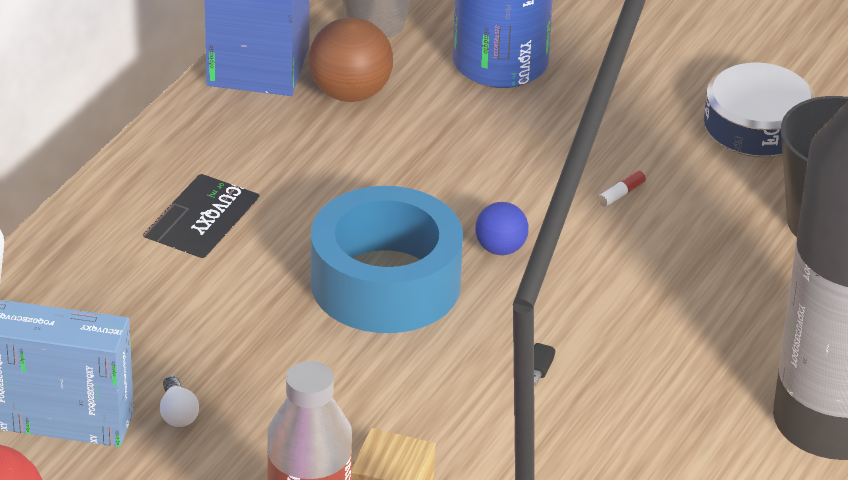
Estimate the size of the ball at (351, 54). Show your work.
Real size ~ 6.6 cm
Edges: (351, 17), (351, 101)
Apparent size = 101 - 17 = 84 px
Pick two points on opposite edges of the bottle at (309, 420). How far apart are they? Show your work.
Real size ~ 4.8 cm
Edges: (271, 420), (347, 420)
Apparent size = 347 - 271 = 76 px
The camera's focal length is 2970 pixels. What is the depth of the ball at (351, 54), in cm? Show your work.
Depth = focal length * real size / apparent size = 2970 * 6.6 / 84 = 233.4 cm
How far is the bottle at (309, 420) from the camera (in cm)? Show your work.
Depth = focal length * real size / apparent size = 2970 * 4.8 / 76 = 187.6 cm
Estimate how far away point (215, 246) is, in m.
2.213
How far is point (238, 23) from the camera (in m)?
2.321
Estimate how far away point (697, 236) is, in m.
2.237
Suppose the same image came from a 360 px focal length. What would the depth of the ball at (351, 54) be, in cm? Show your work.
Depth = focal length * real size / apparent size = 360 * 6.6 / 84 = 28.3 cm
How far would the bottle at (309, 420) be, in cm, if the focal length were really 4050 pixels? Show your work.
Depth = focal length * real size / apparent size = 4050 * 4.8 / 76 = 255.8 cm
